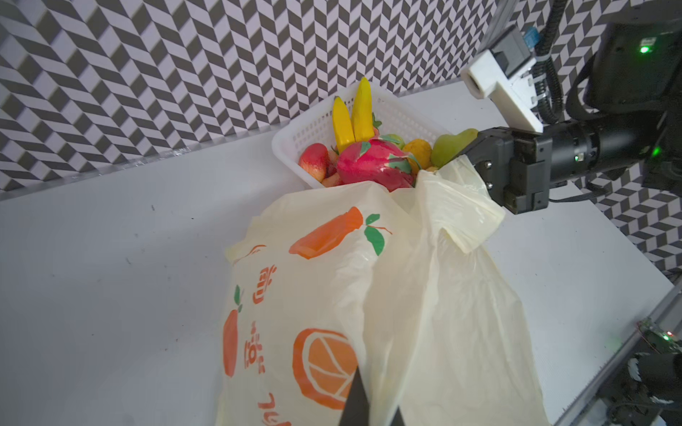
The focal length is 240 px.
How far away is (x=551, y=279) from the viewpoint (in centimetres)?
43.0

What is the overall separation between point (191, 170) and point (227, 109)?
0.459 ft

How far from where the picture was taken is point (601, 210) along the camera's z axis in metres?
0.57

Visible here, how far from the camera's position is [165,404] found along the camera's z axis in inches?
12.70

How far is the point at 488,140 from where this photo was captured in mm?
233

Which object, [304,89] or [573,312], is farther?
[304,89]

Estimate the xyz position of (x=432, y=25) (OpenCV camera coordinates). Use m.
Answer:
(0.229, -0.427, 0.606)

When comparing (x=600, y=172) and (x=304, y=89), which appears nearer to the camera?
(x=600, y=172)

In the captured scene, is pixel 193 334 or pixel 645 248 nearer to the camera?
pixel 193 334

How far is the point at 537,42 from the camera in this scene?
0.21 meters

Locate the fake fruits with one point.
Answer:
(371, 165)

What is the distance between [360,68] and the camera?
609mm

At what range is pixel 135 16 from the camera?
413 millimetres

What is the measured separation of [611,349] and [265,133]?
792 millimetres

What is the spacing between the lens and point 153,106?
0.50 metres

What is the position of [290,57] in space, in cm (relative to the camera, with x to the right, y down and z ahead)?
(-9.7, -29.2, 52.9)

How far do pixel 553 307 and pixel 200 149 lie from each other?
0.77m

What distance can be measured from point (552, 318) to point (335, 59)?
65.9cm
